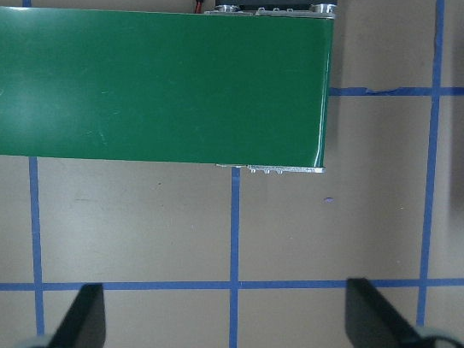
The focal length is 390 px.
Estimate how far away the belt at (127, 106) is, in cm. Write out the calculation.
Real size: about 15.0 cm
Endpoints: (127, 12), (127, 160)
Size in pixels = 160 - 12 = 148 px
Depth = focal length * real size / size in pixels = 390 * 15.0 / 148 = 39.5 cm
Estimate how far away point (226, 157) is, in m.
0.41
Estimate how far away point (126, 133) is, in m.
0.41
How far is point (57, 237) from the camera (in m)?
0.49
